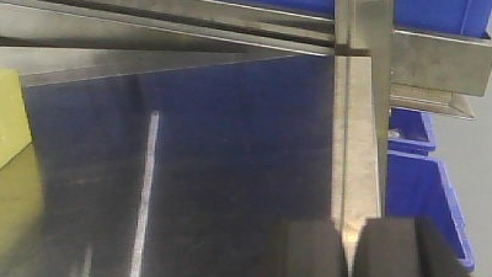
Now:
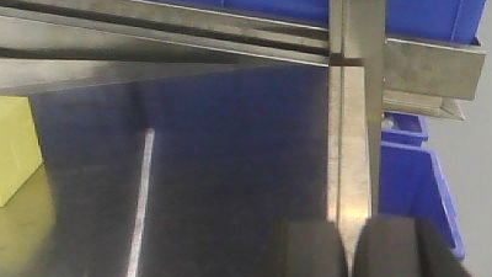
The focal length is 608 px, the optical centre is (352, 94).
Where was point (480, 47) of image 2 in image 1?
[490, 41]
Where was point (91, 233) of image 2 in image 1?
[78, 209]
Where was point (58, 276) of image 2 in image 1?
[40, 251]
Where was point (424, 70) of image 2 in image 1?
[433, 64]
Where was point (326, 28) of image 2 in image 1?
[332, 19]
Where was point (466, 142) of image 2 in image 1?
[473, 156]
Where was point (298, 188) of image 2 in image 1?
[301, 169]
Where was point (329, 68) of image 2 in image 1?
[334, 57]
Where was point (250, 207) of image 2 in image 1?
[250, 186]
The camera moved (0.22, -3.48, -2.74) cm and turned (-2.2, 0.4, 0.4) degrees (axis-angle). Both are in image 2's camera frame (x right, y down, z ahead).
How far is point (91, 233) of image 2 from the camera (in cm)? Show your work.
Match in image 1: (78, 209)
Lens distortion: small
Without the rotation = (78, 209) rotated by (2.2, -0.4, -0.4) degrees = (75, 187)
Shift in y = 187 − 233 = -46 px
Pixels from centre = 187 − 94 = 93 px
Depth = (focal length × move down − pixels from centre × move ahead) ÷ shift = (608 × (-3.48) − 93 × (-2.74)) ÷ (-46) = (-2115.84 − (-254.82)) ÷ (-46) = -1861.02 ÷ (-46) = 40.5 cm
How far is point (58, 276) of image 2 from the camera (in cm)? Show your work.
Match in image 1: (40, 251)
Lens distortion: small
Without the rotation = (40, 251) rotated by (2.2, -0.4, -0.4) degrees = (39, 229)
Shift in y = 229 − 276 = -47 px
Pixels from centre = 229 − 94 = 135 px
Depth = (focal length × move down − pixels from centre × move ahead) ÷ shift = (608 × (-3.48) − 135 × (-2.74)) ÷ (-47) = (-2115.84 − (-369.9)) ÷ (-47) = -1745.94 ÷ (-47) = 37.1 cm
